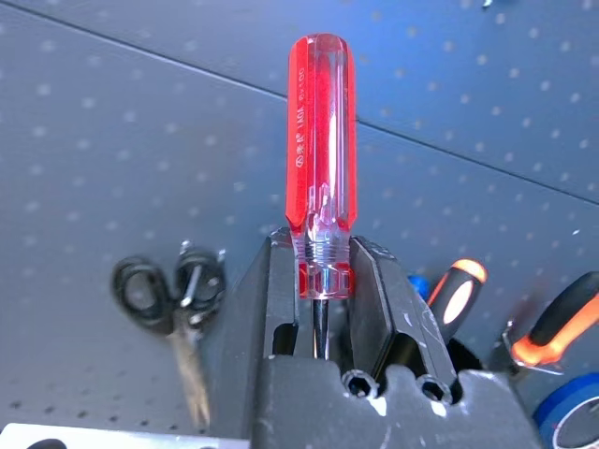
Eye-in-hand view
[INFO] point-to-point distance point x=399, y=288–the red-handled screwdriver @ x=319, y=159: 5 cm.
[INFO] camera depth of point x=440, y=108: 24 cm.
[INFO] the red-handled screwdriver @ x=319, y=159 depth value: 12 cm.
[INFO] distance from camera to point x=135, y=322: 27 cm.
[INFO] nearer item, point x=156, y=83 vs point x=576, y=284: Point x=156, y=83.
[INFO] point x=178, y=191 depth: 24 cm.
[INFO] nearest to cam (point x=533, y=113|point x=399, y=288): Point x=399, y=288.
